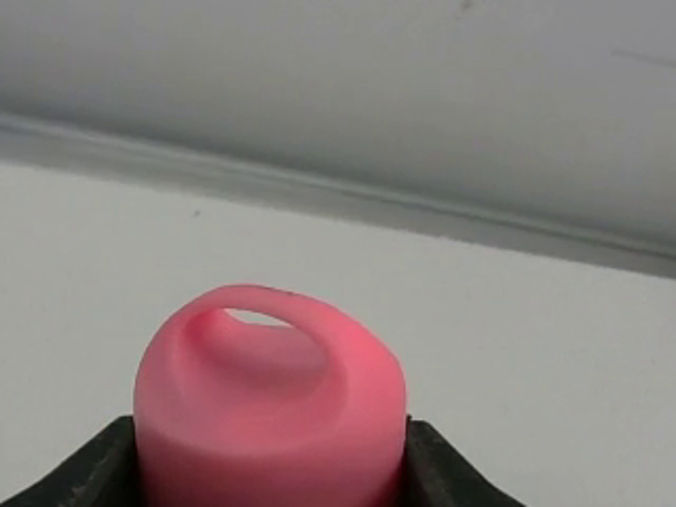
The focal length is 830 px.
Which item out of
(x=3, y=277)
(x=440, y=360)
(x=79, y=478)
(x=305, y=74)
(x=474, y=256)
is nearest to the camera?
(x=79, y=478)

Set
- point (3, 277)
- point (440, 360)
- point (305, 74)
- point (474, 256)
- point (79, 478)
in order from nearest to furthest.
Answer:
point (79, 478) < point (3, 277) < point (440, 360) < point (305, 74) < point (474, 256)

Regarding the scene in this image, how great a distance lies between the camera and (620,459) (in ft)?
1.84

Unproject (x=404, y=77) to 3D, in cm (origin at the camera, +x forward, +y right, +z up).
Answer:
(60.1, 4.7, 12.3)

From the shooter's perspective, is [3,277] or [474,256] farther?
[474,256]

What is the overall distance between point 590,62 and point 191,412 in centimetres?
57.4

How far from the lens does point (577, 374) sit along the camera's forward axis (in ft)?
1.95

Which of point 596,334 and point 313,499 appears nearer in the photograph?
point 313,499

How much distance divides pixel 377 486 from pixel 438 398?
0.41 metres

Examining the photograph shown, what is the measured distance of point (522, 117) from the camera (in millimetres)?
653

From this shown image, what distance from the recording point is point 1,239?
1.463 ft

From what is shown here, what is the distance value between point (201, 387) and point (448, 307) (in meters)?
0.47

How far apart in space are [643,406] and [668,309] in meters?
0.13

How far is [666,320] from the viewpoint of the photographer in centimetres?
69.4

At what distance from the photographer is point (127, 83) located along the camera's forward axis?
1.822ft

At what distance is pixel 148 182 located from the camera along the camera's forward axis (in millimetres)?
526

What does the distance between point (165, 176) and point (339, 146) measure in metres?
0.15

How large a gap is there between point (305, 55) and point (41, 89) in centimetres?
17.4

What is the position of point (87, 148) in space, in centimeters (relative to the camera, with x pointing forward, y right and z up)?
(53.4, -16.0, 6.6)

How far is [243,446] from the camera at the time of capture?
0.11 metres

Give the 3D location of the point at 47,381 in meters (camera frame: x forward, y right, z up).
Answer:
(0.404, -0.145, -0.064)

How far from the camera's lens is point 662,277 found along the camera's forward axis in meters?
0.74

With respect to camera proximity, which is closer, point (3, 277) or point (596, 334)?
point (3, 277)
